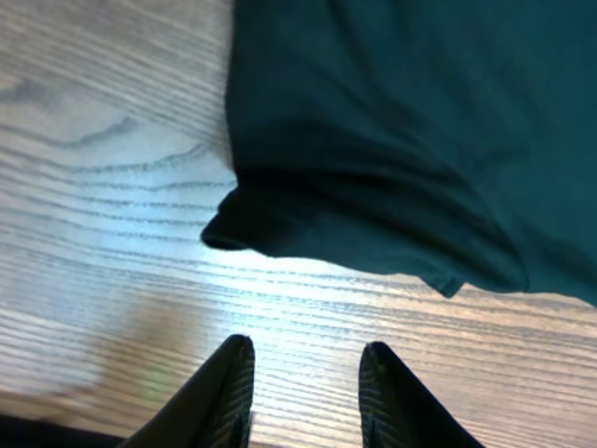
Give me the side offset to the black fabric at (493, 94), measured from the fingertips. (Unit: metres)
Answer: right: 0.08
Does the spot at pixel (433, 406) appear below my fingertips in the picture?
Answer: yes
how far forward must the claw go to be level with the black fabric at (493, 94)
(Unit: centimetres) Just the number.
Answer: 12
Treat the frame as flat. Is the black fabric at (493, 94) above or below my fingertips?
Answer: above
